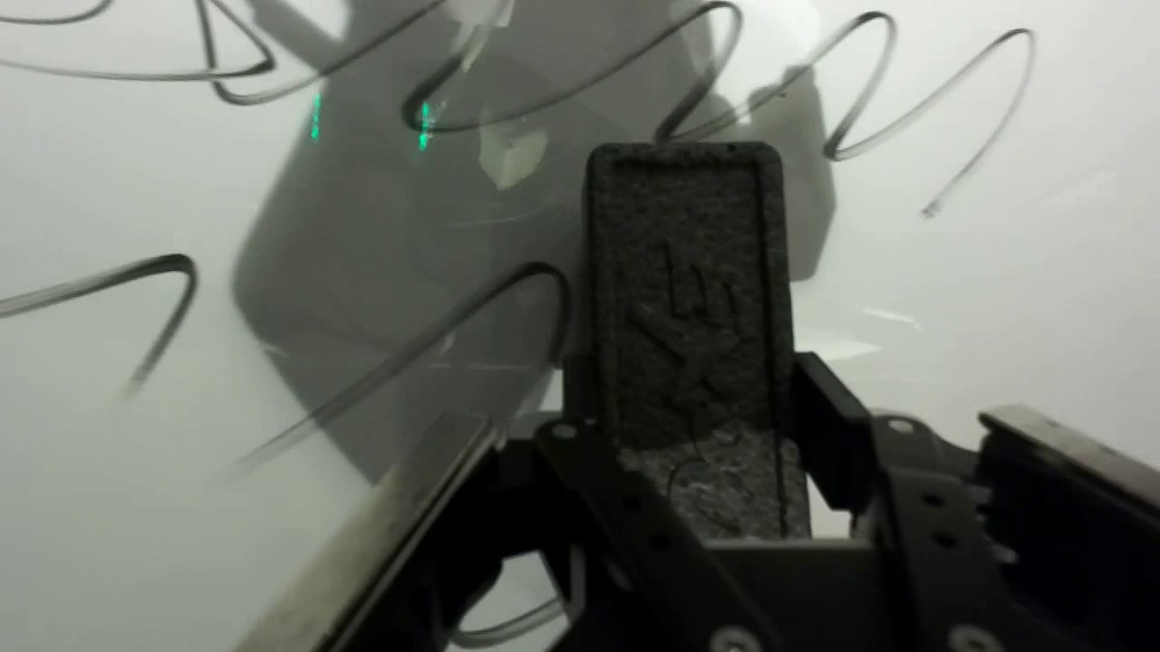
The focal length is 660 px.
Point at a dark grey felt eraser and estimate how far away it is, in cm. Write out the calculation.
Location: (682, 200)
Edge pixels: (594, 349), (791, 334)
Span in pixels = √((791 - 594)² + (349 - 334)²) = 198 px
True span ≈ 4.8 cm
Depth = focal length · true span / span in pixels = 660 · 4.8 / 198 = 16.0 cm
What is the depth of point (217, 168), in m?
0.198
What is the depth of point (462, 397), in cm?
20.8
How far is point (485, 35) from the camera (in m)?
0.212
